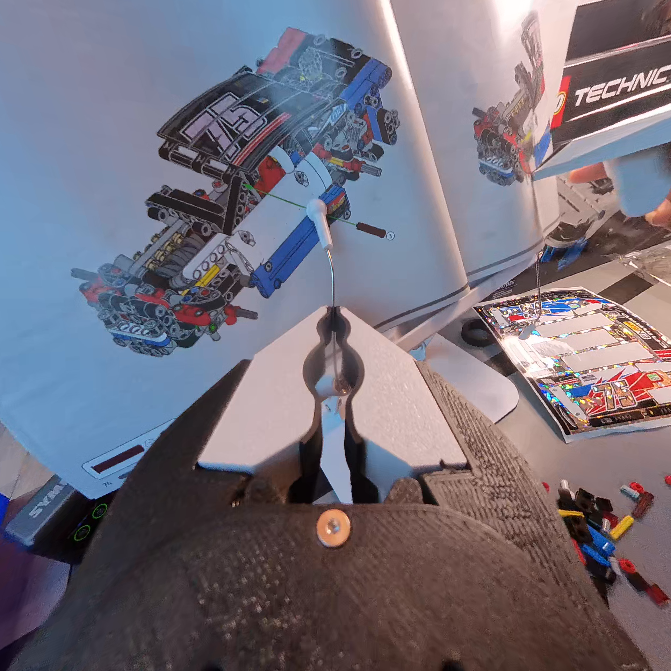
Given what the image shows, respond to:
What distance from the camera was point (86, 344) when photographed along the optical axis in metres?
0.118

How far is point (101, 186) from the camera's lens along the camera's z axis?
0.361 ft

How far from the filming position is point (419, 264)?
160mm

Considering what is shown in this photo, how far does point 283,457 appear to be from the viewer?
0.067 meters

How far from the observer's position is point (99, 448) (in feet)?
0.433

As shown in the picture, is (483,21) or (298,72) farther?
(483,21)

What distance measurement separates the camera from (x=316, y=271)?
14.3 cm

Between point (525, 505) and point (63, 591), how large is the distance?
0.381 metres

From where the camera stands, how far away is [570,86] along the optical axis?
0.275 m

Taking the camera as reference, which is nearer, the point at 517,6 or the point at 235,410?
the point at 235,410

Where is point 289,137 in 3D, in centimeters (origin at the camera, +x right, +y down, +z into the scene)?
(-2.1, -9.0, 12.8)

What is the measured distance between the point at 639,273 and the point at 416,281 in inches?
18.32

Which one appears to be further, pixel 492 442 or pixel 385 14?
pixel 385 14

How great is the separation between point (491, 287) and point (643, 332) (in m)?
0.267

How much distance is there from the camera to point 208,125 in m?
0.118

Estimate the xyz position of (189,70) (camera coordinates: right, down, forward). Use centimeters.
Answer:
(-5.8, -10.5, 11.2)

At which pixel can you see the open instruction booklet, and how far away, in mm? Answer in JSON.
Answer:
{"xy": [109, 109], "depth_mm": 106}

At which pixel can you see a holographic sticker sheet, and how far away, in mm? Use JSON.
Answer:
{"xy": [581, 363], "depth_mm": 305}

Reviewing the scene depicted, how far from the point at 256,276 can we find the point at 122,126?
7.3 cm

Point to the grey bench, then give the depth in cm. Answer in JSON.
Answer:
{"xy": [508, 468], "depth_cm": 6.4}
